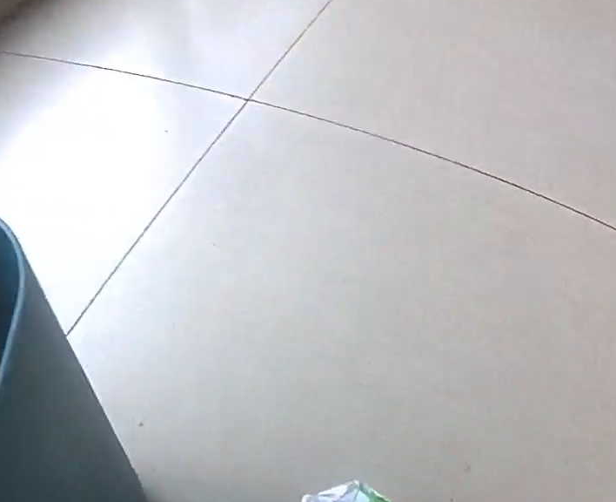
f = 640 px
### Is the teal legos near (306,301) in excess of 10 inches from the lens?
No teal legos in view, so I can't say.

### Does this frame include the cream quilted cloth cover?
No

